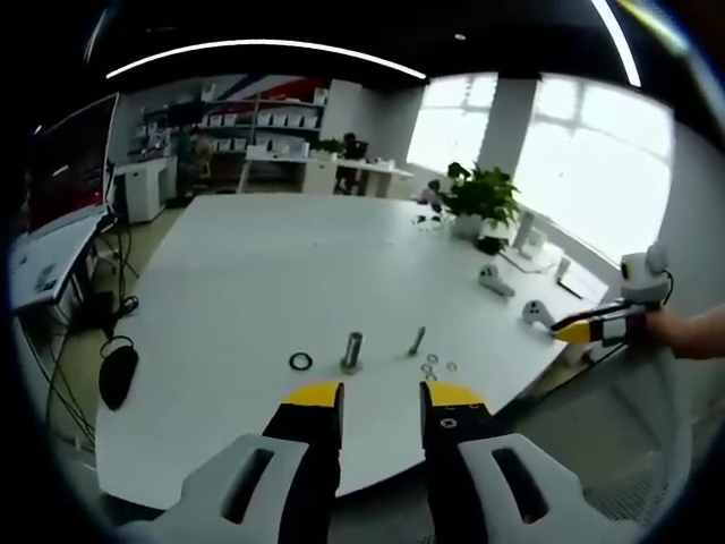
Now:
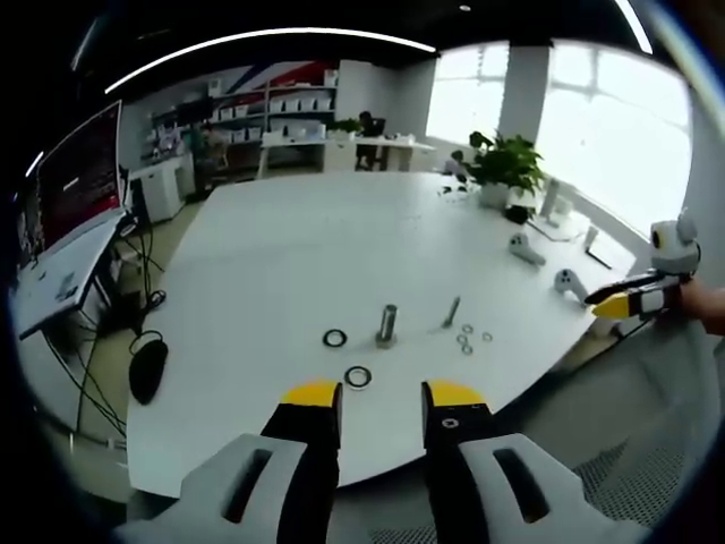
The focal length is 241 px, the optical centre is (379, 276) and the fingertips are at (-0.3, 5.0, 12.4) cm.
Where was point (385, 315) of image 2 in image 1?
[351, 342]
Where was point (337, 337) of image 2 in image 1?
[302, 360]
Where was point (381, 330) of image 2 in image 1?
[346, 356]
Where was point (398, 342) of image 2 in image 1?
[362, 369]
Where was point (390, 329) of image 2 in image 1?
[355, 356]
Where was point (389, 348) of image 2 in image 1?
[353, 374]
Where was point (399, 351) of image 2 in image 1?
[363, 378]
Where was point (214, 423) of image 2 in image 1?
[185, 436]
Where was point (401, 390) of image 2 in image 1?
[368, 413]
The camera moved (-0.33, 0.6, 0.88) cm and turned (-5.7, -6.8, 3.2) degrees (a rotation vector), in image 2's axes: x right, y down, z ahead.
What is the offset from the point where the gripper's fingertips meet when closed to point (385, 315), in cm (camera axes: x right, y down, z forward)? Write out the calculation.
In image 1: (351, 342)
Lens distortion: small
With the camera's turn undone = (351, 342) rotated by (5.7, 6.8, -3.2) degrees = (383, 317)
Disparity in x = 383 - 385 = -2 px, too small to triangulate
Depth by eye ≈ 31.6 cm
Right of the camera = (x - centre x) × depth / focal length = (385 - 379) × 31.6 / 241 = 0.8 cm
Down from the camera = (y - centre y) × depth / focal length = (315 - 276) × 31.6 / 241 = 5.1 cm
Offset = (right, down, depth) - fingertips = (0.8, 5.1, 31.6) - (-0.3, 5.0, 12.4) = (1.1, 0.1, 19.2) cm
Would the fingertips close on that exact spot? no
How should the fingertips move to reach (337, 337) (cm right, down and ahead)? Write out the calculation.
In image 1: (302, 360)
Lens distortion: small
With the camera's turn undone = (302, 360) rotated by (5.7, 6.8, -3.2) degrees = (338, 335)
Disparity in y = 335 - 337 = -2 px, too small to triangulate
Depth by eye ≈ 34.7 cm
Right of the camera ≈ -6.3 cm
Down from the camera ≈ 9.0 cm
Offset = (right, down, depth) - fingertips = (-6.3, 9.0, 34.7) - (-0.3, 5.0, 12.4) = (-6.0, 4.0, 22.3) cm
Would the fingertips close on that exact spot? no
